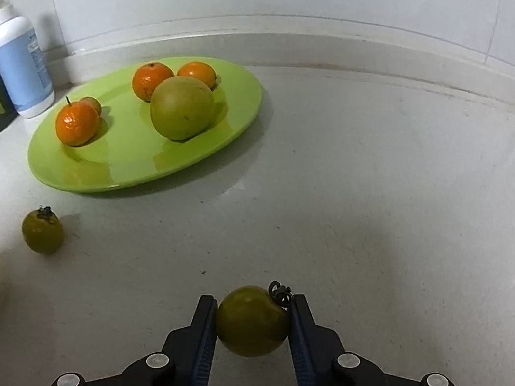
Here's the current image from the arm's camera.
In reality, the small green tomato is 1.1 inches wide.
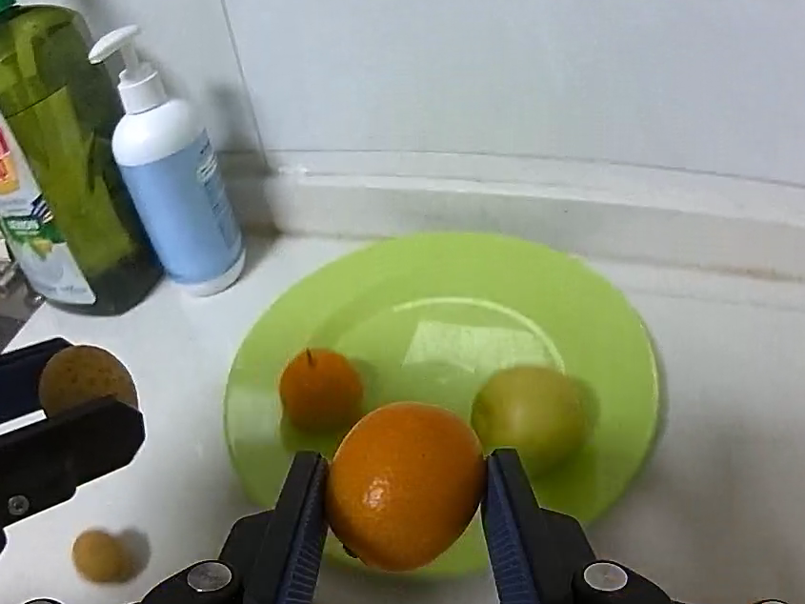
In reality, the small tangerine is 1.6 inches wide.
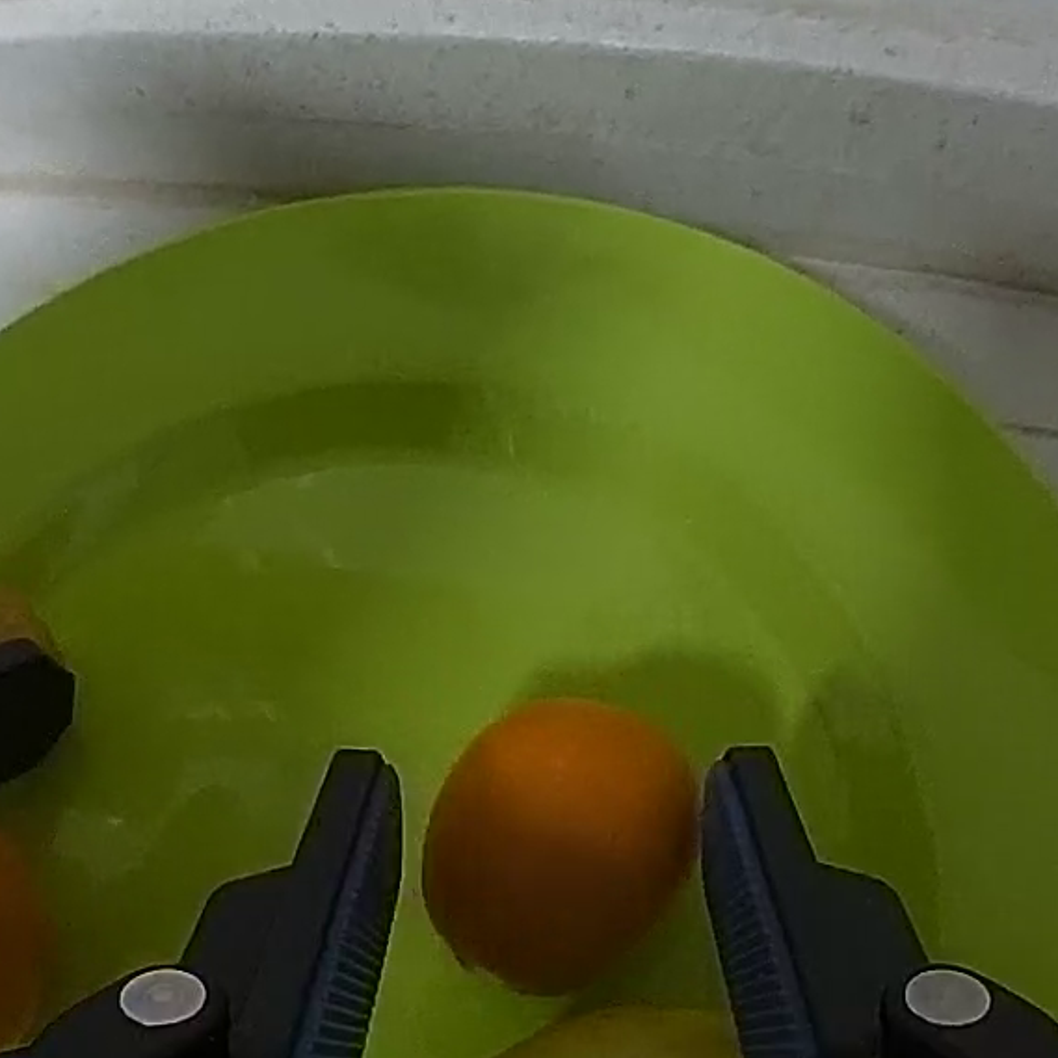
In reality, the small orange is 1.0 inches wide.
